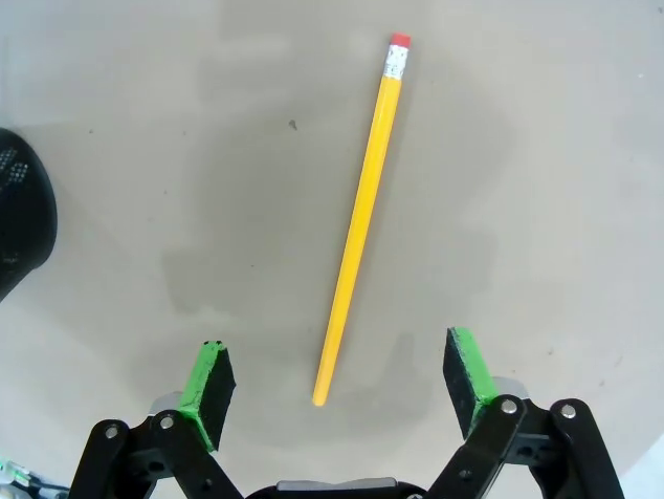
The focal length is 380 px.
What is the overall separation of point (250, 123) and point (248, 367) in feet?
0.410

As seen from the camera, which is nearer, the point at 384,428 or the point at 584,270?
the point at 584,270

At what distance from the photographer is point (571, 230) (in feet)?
0.530

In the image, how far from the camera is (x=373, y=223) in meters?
0.158

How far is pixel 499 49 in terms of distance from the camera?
0.125m

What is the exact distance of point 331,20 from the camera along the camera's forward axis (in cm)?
12.0

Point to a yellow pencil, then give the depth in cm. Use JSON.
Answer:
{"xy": [361, 221], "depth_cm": 15.1}

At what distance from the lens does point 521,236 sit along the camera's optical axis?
162 millimetres

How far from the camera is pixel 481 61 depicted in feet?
0.417

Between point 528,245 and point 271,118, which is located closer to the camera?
point 271,118

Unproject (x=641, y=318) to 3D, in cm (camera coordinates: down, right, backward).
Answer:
(4.5, 21.0, -19.3)

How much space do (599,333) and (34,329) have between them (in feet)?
1.167

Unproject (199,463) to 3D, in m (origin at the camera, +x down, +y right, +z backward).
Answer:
(0.050, -0.031, -0.075)

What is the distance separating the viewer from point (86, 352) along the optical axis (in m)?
0.188

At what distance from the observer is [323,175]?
147 millimetres

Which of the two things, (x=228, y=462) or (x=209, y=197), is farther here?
(x=228, y=462)

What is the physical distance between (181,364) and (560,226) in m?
0.209

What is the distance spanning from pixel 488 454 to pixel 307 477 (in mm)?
221
